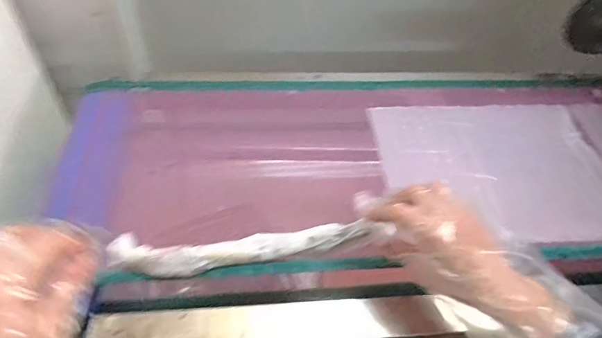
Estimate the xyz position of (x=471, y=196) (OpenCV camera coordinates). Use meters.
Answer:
(0.205, 0.033, 0.517)

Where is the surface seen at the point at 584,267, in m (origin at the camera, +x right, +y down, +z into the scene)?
(0.315, 0.109, 0.480)

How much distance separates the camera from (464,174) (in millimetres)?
535

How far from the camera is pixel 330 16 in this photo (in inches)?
45.08

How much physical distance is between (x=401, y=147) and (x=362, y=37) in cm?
70.4

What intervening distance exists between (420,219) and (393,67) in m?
0.86

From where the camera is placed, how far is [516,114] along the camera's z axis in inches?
23.72

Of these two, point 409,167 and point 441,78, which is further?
point 441,78

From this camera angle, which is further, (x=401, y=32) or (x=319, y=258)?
(x=401, y=32)

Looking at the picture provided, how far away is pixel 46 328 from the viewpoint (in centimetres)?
25.2

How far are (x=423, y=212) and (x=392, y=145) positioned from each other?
0.584 ft

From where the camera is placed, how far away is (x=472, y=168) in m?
0.54

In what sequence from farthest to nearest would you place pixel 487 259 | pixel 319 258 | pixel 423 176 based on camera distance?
pixel 423 176
pixel 319 258
pixel 487 259

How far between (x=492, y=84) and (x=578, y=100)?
4.78 inches

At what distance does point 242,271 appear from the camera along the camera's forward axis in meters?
0.43

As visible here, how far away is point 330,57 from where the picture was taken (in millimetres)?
1179

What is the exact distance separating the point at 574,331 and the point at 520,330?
0.116ft

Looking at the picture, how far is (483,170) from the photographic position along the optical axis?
1.766ft

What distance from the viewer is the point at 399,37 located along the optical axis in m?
1.11

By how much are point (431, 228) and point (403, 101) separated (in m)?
0.33

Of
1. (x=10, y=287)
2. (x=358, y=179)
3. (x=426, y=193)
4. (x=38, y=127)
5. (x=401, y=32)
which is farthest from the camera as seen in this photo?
(x=401, y=32)

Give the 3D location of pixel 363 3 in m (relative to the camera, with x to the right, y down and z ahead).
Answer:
(0.157, -0.420, 1.092)

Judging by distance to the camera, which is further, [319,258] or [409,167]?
[409,167]
